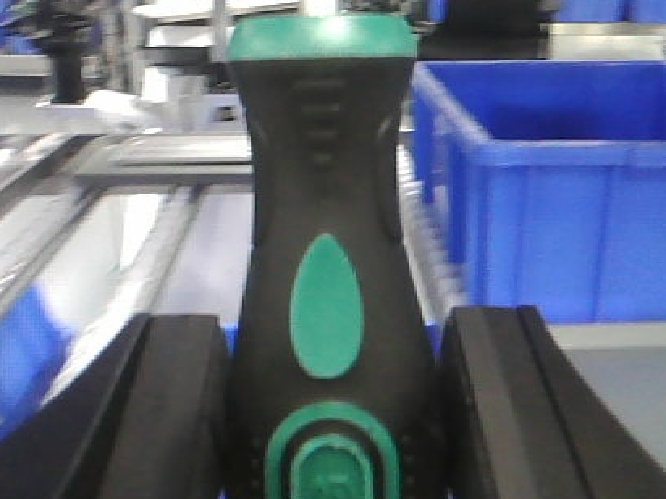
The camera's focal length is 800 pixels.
- Given the screwdriver at pixel (320, 165) and pixel (118, 457), return the one closer to the camera.
- Pixel (118, 457).
- in the picture how much farther away pixel (595, 123) is than pixel (542, 251)
- About 40.5 cm.
- Measure how far the screwdriver at pixel (320, 165) and pixel (118, 457) are from each other.
- About 4.5 cm.
- Camera distance of pixel (547, 67)?
- About 101.3 cm.
